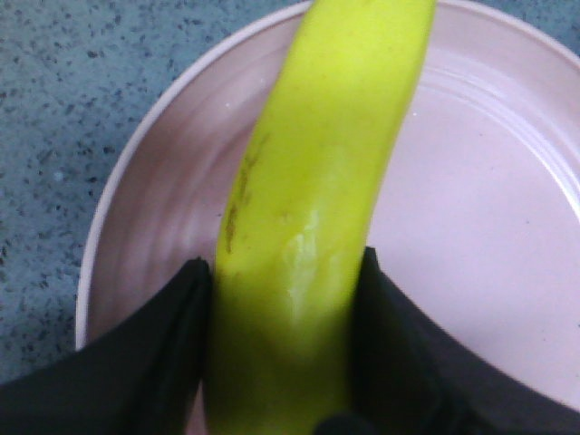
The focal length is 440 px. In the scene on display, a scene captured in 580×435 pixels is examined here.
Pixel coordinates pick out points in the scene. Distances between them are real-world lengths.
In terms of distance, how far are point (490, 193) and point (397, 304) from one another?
8.7 centimetres

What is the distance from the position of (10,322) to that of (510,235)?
17.1cm

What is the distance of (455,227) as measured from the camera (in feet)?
0.534

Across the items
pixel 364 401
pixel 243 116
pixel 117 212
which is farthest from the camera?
pixel 243 116

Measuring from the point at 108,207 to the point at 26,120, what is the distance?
0.164 ft

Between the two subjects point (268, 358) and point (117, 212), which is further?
point (117, 212)

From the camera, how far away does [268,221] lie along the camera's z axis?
0.359 ft

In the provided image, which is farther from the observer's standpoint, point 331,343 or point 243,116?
point 243,116

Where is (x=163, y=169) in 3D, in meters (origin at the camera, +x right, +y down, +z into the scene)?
(-0.040, -0.009, 0.140)

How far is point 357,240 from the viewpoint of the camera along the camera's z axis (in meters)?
0.115

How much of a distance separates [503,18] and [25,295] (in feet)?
0.593

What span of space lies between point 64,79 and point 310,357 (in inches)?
4.81

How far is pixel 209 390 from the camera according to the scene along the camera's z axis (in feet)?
0.371

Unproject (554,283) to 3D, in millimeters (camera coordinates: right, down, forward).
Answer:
(96, 31, 164)

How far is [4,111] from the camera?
14.7cm

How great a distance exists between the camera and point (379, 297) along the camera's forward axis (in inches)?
4.17

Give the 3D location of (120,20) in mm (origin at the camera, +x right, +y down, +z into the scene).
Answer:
(-61, -63, 159)

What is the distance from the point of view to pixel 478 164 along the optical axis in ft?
0.548

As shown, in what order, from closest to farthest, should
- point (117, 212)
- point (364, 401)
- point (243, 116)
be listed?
point (364, 401) < point (117, 212) < point (243, 116)

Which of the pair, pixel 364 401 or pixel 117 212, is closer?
pixel 364 401

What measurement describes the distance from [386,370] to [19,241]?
118 millimetres

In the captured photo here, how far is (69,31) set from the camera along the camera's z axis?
15.6 cm

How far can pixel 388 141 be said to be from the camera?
4.81 inches
